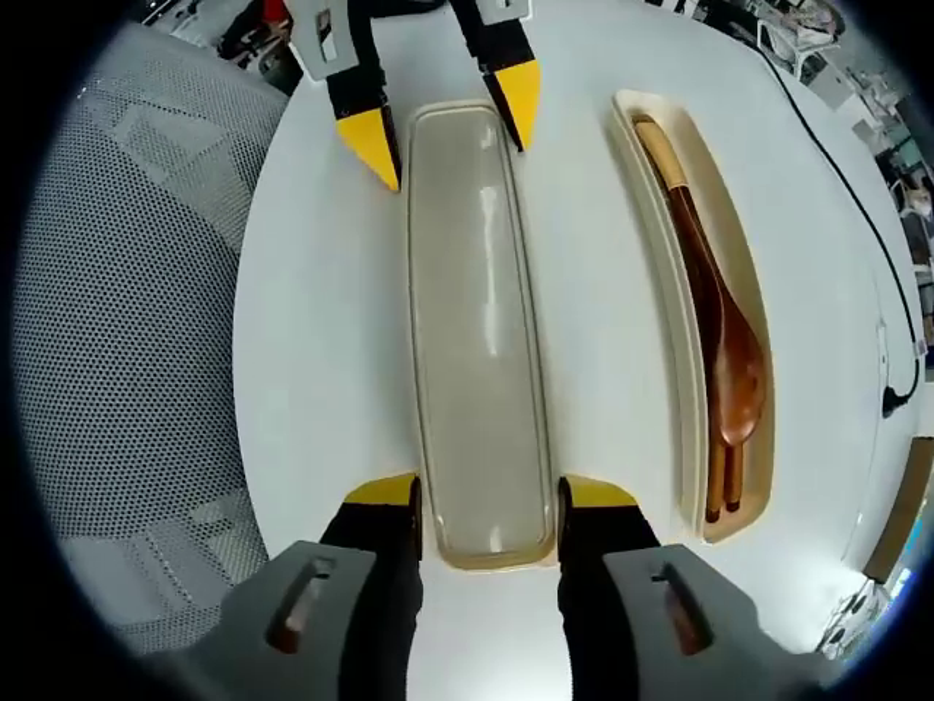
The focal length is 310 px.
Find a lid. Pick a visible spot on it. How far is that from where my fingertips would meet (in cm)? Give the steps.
Where the fingertips would meet: pixel (506, 468), depth ≈ 12.8 cm
Lid: pixel (470, 322), depth ≈ 12.9 cm
Forward = object depth - fingertip depth = 12.9 - 12.8 = 0.1 cm
Right of the fingertips ≈ -1.6 cm
Down from the fingertips ≈ -6.4 cm
Total distance = √(forward² + right² + down²) = √(0.1² + (-1.6)² + (-6.4)²) = 6.6 cm
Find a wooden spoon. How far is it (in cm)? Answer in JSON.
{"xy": [726, 348], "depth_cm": 10.3}
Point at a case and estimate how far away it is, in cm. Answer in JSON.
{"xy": [666, 285], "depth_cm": 12.1}
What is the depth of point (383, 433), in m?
0.130
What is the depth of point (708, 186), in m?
0.115
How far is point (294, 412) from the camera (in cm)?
13.4
